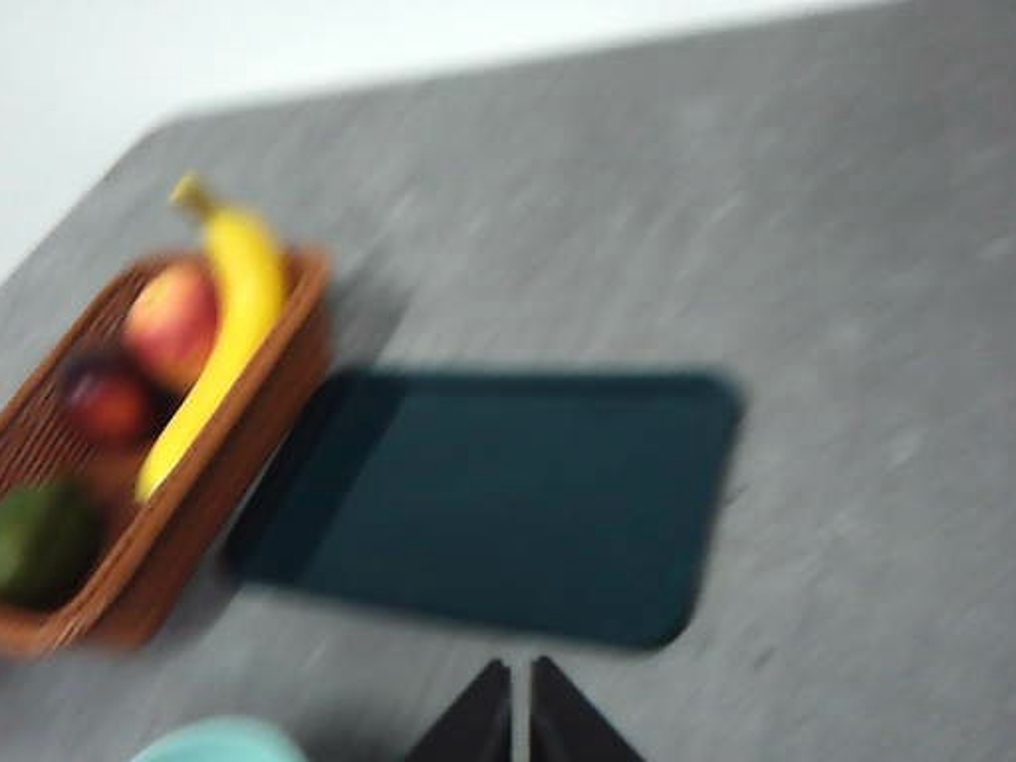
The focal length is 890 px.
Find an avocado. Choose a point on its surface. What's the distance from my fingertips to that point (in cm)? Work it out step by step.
Where the fingertips would meet: pixel (523, 688), depth ≈ 12.3 cm
Avocado: pixel (34, 550), depth ≈ 50.0 cm
Ahead = object depth − fingertip depth = 50.0 − 12.3 = 37.7 cm
Right of the fingertips ≈ -26.8 cm
Down from the fingertips ≈ 1.3 cm
Distance = √(ahead² + right² + down²) = √(37.7² + (-26.8)² + 1.3²) = 46.3 cm
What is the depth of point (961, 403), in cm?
39.7
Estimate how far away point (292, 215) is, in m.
0.728
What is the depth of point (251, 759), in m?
0.373
